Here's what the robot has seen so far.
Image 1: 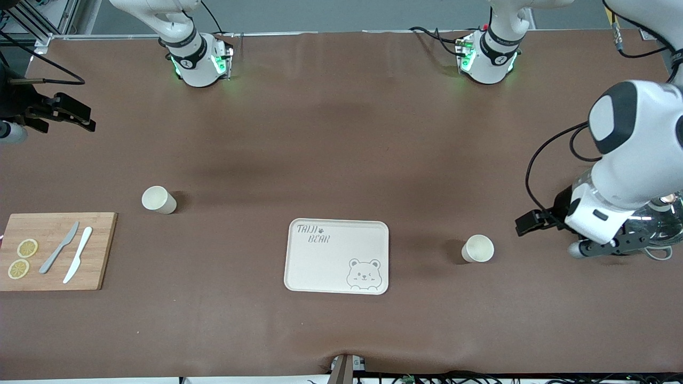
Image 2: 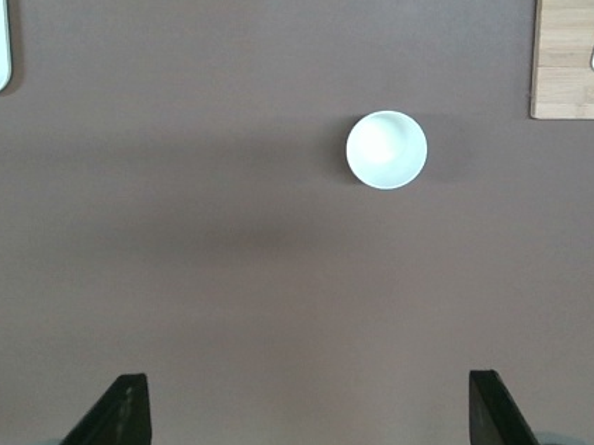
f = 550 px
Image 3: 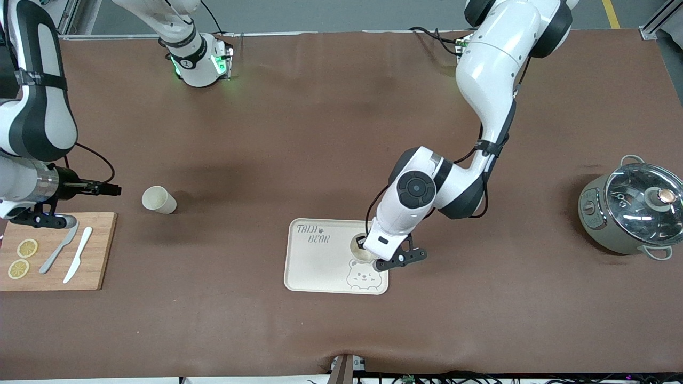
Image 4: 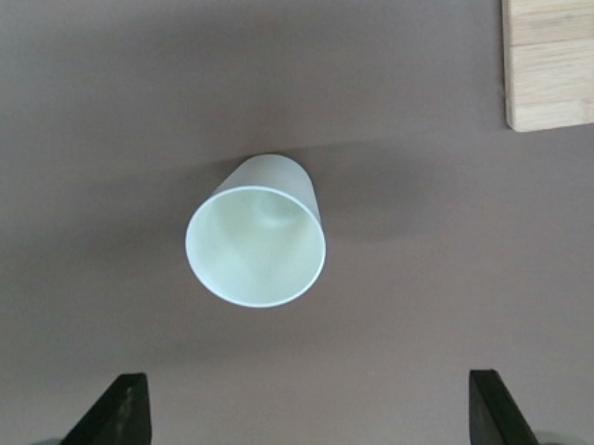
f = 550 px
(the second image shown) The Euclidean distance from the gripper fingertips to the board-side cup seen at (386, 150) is 0.43 meters.
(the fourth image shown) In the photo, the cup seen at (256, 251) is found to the left of the gripper.
